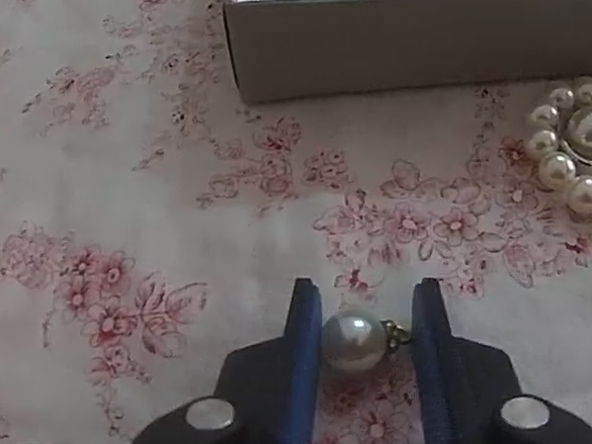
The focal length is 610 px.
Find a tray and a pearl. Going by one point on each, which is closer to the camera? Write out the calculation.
Tray: at (568, 42), depth ≈ 16.2 cm
Pearl: at (351, 343), depth ≈ 11.7 cm
Compare the depths: 11.7 < 16.2
Closer to the camera: pearl
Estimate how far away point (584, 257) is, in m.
0.139
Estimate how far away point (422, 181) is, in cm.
15.3
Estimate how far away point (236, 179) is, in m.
0.152
